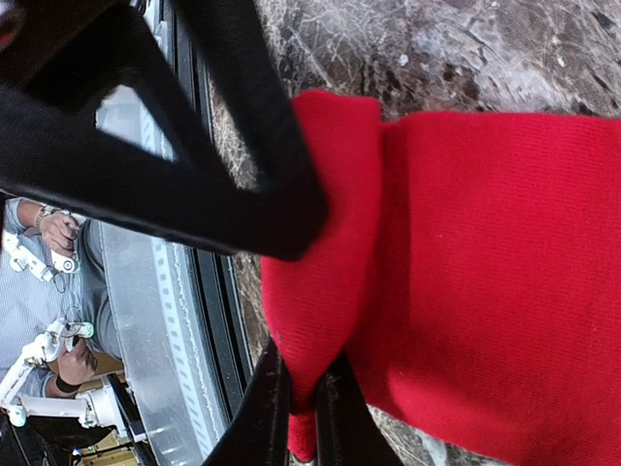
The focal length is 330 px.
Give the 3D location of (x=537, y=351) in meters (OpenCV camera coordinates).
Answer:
(0.046, 0.023, 0.051)

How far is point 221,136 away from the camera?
0.151 meters

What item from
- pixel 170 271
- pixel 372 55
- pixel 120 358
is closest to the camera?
pixel 372 55

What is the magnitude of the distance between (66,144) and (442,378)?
84mm

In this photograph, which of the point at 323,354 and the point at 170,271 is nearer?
the point at 323,354

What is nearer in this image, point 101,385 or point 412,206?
point 412,206

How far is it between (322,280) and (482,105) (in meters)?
0.052

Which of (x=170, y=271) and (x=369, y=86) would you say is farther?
(x=170, y=271)

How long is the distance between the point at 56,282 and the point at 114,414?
384 millimetres

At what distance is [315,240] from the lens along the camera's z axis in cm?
6.8

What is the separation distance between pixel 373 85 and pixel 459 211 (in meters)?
0.044

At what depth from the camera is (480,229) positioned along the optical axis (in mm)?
59

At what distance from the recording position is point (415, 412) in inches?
3.02

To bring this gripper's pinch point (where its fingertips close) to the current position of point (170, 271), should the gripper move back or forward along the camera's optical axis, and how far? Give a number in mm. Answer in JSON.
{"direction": "forward", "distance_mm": 136}

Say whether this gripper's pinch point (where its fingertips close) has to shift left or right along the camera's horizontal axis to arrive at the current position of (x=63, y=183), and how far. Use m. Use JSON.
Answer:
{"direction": "left", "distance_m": 0.031}

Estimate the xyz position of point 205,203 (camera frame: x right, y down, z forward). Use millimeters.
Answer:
(-15, -5, 50)

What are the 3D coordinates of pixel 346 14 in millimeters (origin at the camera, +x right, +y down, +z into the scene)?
(14, -68, 86)

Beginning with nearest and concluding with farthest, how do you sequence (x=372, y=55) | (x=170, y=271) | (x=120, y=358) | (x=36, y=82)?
(x=36, y=82)
(x=372, y=55)
(x=170, y=271)
(x=120, y=358)

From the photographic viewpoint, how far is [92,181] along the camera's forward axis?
37mm

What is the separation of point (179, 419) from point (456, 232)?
30.9 centimetres

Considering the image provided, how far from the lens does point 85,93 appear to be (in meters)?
0.068

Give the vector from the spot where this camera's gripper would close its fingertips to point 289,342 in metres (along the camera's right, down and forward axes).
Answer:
(-0.003, -0.007, -0.014)

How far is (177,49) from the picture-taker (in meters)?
0.195

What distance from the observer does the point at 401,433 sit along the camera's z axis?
0.087m

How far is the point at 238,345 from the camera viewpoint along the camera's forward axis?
0.521 ft

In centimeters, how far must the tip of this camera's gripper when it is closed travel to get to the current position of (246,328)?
7.6
